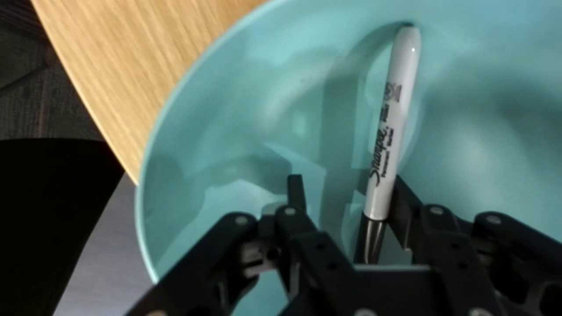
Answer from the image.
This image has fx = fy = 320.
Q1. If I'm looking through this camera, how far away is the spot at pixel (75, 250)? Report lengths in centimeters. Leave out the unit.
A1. 25.7

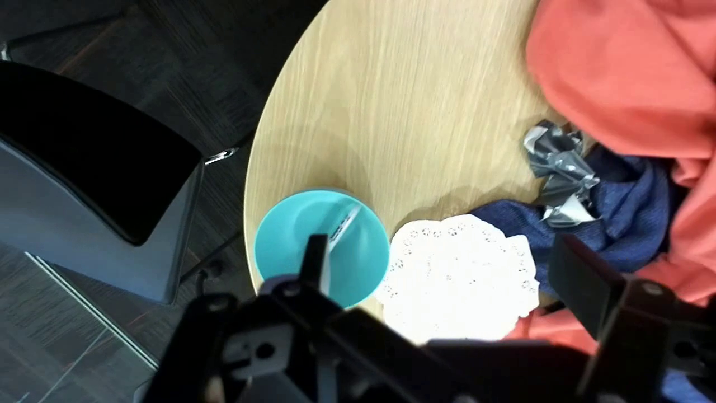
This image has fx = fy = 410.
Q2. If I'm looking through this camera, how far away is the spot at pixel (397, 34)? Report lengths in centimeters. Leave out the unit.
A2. 47.4

